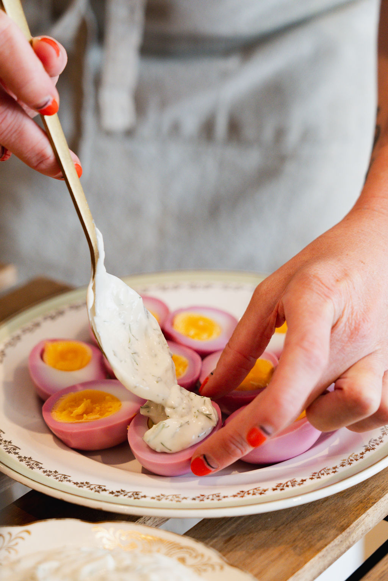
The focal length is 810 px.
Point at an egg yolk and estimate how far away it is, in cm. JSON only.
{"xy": [85, 406], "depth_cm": 42.3}
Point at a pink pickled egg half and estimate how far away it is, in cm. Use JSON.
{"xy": [91, 414], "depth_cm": 42.0}
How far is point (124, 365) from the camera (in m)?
0.39
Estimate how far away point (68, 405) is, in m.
0.42
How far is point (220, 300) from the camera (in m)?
0.55
